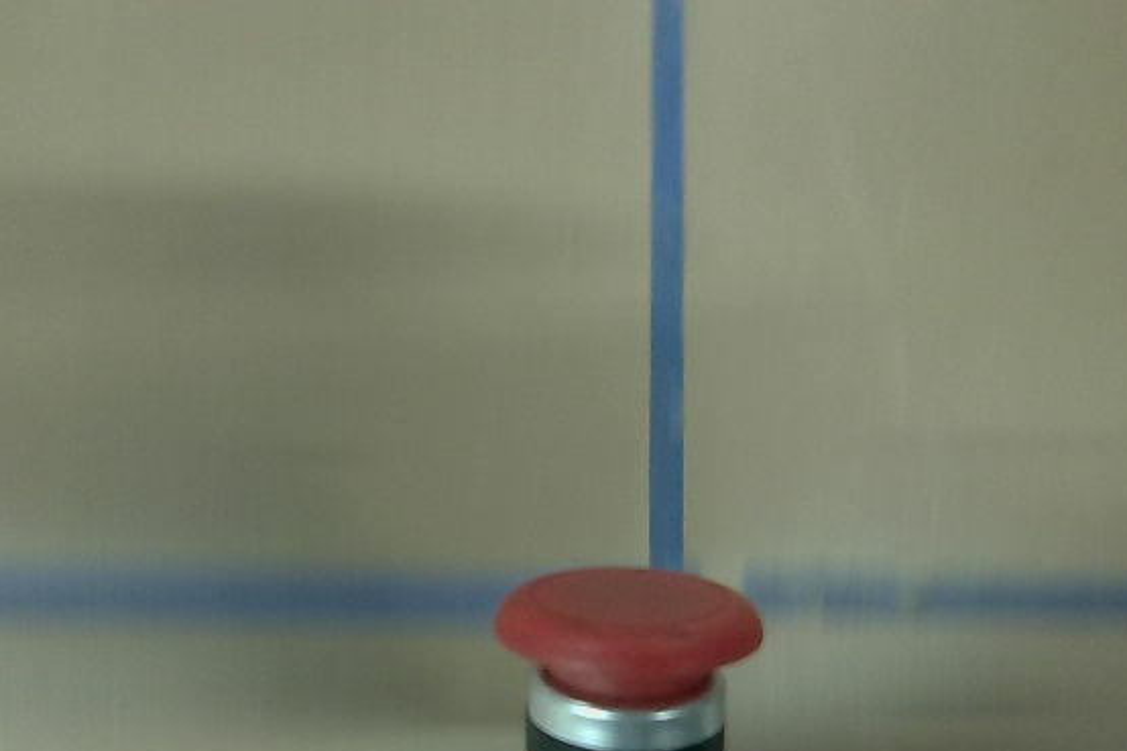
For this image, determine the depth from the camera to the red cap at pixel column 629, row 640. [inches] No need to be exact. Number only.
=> 5
